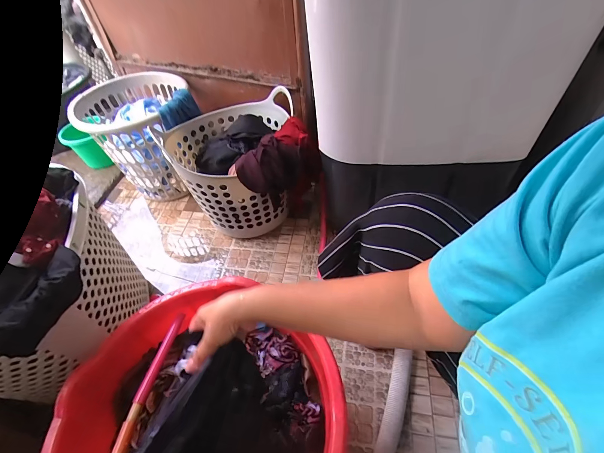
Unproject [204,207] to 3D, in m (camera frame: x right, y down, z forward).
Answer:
(-0.298, -0.057, 0.914)

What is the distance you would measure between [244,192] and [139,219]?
513 millimetres

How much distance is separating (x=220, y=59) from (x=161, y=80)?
0.737 ft

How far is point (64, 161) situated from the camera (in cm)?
133.3

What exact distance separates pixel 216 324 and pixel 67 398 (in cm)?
34.4

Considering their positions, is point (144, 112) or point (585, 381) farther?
point (144, 112)

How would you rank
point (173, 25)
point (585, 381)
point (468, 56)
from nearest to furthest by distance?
point (585, 381), point (468, 56), point (173, 25)

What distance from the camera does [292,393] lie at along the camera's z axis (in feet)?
1.835

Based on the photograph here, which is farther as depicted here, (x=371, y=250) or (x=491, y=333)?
(x=371, y=250)

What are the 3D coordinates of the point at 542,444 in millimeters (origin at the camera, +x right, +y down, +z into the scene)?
(151, 136, 187)

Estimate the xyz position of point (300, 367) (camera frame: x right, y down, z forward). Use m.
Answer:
(-0.003, 0.280, 0.594)

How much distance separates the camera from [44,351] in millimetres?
512

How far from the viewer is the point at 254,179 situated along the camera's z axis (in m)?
0.736

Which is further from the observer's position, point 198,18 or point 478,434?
point 198,18

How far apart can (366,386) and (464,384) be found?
0.514m

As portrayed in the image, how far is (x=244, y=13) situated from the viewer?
83.6cm

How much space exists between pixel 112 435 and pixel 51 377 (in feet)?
0.548

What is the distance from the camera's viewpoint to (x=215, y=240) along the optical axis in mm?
1024

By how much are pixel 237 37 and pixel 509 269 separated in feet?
3.369

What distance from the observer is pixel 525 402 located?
0.662 feet

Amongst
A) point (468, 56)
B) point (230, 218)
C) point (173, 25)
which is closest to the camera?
point (468, 56)

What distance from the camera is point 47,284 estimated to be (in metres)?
0.465

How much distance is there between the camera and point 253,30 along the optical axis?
87.6 centimetres
